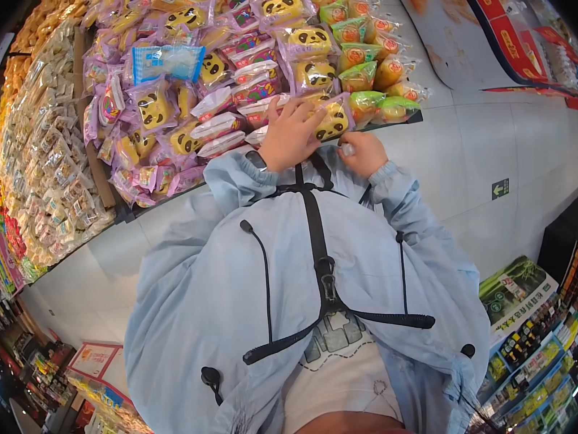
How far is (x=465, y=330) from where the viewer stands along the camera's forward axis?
14.5cm

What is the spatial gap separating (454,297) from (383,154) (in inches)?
10.75

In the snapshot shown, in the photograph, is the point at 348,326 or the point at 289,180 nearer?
the point at 348,326

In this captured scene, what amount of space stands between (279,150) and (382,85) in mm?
299

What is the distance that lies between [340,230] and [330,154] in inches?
14.01

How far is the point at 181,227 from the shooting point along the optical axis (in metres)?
0.303

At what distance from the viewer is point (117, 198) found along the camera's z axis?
19.08 inches

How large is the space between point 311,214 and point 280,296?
95mm

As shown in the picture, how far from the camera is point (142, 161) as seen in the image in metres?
0.474

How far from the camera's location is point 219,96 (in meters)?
0.387

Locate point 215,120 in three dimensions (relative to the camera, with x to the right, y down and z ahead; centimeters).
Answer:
(-14.4, -18.9, 39.3)

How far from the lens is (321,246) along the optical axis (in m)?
0.214

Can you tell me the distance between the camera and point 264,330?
0.507ft

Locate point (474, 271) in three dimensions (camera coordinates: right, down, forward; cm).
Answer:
(28.3, 7.9, 24.4)

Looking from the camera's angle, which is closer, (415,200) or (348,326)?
(348,326)

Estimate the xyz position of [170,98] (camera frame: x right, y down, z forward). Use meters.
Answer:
(-0.266, -0.270, 0.398)

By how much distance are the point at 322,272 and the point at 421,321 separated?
101 millimetres

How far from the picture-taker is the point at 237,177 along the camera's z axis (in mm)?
308

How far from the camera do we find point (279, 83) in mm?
436

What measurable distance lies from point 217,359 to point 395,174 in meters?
0.365
